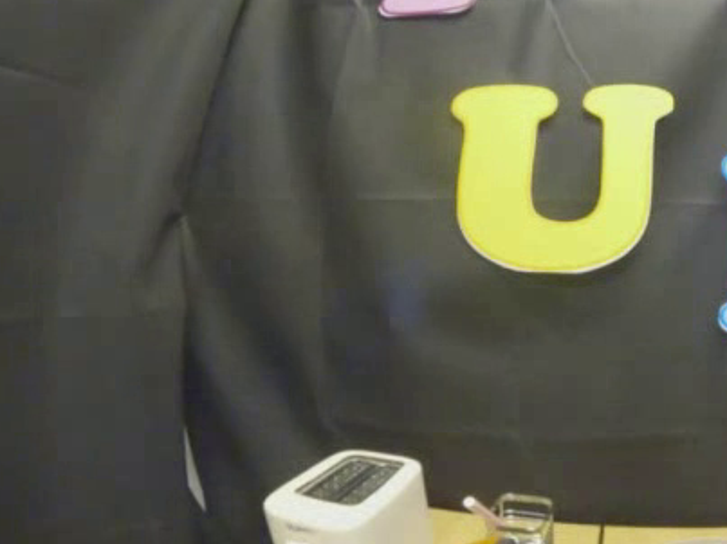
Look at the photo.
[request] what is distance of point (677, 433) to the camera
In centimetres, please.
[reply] 77.6 centimetres
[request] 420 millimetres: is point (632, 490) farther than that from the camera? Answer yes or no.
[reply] Yes
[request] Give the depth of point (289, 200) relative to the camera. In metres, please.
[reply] 1.089 metres
